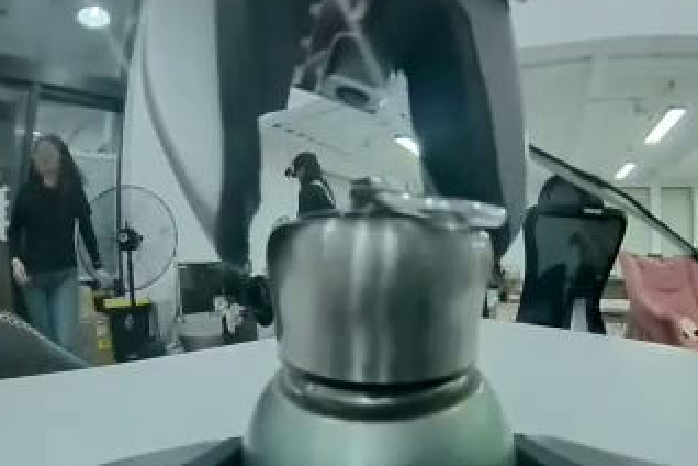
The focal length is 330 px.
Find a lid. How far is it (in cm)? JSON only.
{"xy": [378, 286], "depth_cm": 6.7}
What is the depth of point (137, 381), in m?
0.317
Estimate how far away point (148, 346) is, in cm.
244.9
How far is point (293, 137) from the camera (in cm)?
398.2
